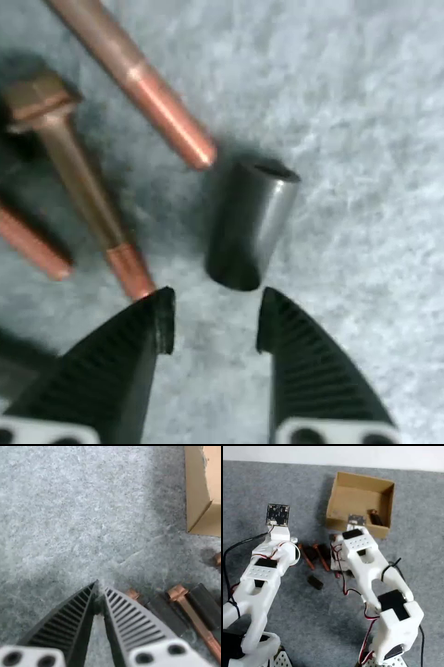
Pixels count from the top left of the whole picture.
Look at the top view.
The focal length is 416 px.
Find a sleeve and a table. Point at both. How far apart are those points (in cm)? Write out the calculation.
Sleeve: pixel (250, 225), depth ≈ 10.6 cm
Table: pixel (390, 140), depth ≈ 10.9 cm
Difference in the image plane ≈ 4.3 cm
Depth difference = 10.9 - 10.6 = 0.3 cm
Straight-line distance = sqrt(difference in the image plane^2 + depth difference^2) = sqrt(4.3^2 + 0.3^2) = 4.3 cm
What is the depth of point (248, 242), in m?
0.108
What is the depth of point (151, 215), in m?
0.119
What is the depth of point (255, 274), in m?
0.113
